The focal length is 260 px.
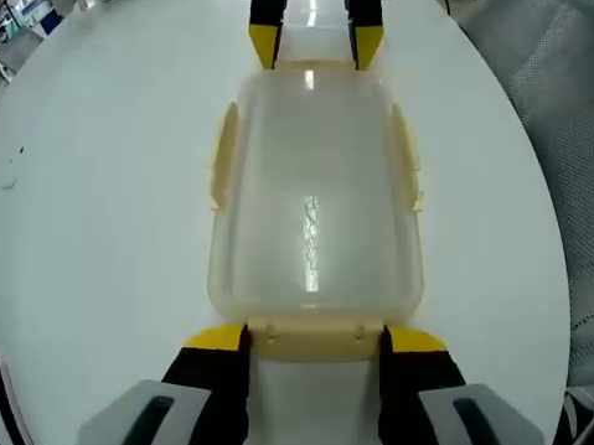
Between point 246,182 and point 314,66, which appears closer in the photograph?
point 246,182

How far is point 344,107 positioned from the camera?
6.72 inches

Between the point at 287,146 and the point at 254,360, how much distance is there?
0.413 feet

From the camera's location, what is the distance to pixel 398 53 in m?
0.194

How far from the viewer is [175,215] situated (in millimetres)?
152

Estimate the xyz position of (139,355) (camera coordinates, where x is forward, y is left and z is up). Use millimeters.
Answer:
(124, 97, -82)

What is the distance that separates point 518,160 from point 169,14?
469mm

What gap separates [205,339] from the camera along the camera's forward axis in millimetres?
93

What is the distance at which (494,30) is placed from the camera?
0.614 ft

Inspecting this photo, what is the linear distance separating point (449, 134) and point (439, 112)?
0.073 feet

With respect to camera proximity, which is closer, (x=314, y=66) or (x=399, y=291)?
(x=399, y=291)

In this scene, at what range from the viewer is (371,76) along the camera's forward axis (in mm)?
182

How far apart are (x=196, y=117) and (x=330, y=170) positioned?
0.363 ft

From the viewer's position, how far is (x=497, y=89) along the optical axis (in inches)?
7.10

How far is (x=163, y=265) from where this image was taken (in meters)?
0.142

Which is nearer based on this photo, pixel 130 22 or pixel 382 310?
pixel 382 310

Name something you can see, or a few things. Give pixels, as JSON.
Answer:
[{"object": "white table", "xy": [84, 184]}, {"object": "clear plastic container", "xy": [314, 208]}, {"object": "grey mesh chair", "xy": [593, 146]}]

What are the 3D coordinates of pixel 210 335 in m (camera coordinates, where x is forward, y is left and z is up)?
(0.097, 0.036, -0.046)
